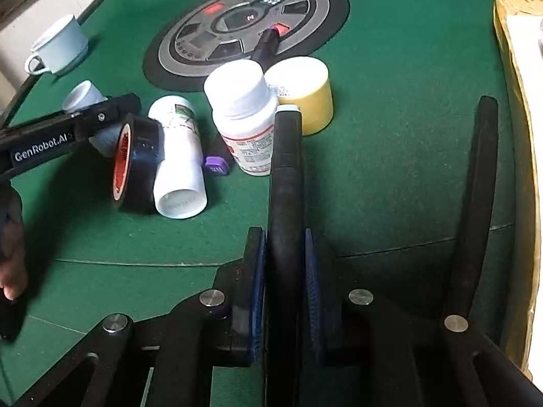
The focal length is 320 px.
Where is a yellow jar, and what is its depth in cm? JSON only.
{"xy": [304, 93], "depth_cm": 16.9}
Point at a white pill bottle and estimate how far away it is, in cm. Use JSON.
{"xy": [244, 118], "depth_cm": 15.1}
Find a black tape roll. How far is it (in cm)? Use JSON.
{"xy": [136, 164], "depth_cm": 15.8}
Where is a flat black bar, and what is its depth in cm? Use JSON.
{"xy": [284, 211], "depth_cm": 12.0}
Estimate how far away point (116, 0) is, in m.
0.553
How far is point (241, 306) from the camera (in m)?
0.077
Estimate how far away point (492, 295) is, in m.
0.111
